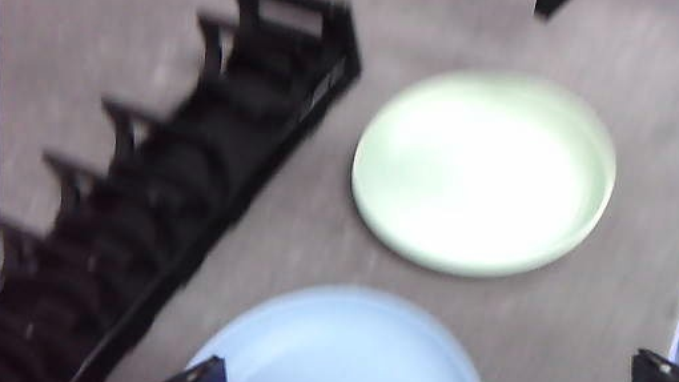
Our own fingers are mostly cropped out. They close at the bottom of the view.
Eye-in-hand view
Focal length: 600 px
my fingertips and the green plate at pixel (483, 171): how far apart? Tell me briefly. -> About 375mm from the green plate.
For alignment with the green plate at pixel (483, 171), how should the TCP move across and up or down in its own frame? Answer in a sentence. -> Move 43mm right and 39mm down.
